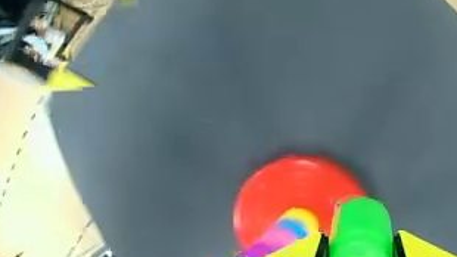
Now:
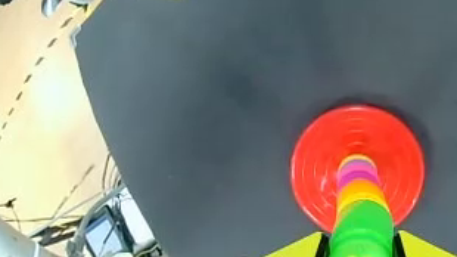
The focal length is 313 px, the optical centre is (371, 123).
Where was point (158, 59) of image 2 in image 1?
[117, 123]
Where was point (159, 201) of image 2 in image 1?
[136, 255]
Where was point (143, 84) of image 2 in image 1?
[108, 148]
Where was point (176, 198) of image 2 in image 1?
[148, 252]
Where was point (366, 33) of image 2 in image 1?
[297, 76]
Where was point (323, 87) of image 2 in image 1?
[261, 138]
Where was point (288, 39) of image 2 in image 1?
[224, 92]
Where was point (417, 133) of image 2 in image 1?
[361, 174]
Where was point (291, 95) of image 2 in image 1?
[232, 148]
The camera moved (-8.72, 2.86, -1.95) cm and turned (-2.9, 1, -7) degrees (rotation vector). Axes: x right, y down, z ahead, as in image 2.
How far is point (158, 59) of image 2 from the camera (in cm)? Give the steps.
Match in image 1: (117, 123)
Lens distortion: too large to triangulate
Estimated depth ≈ 39.4 cm
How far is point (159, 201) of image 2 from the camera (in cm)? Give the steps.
Match in image 1: (136, 255)
Lens distortion: too large to triangulate
Estimated depth ≈ 38.7 cm
